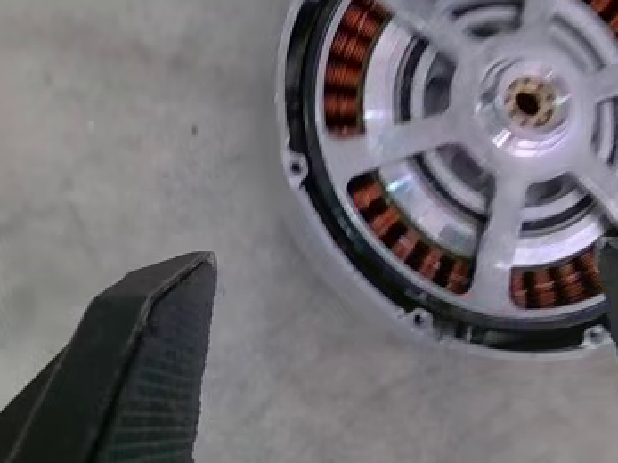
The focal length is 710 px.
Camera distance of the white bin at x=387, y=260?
I can't answer that: there isn't a white bin in the photo.
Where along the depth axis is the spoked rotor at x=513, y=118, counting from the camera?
138 millimetres.
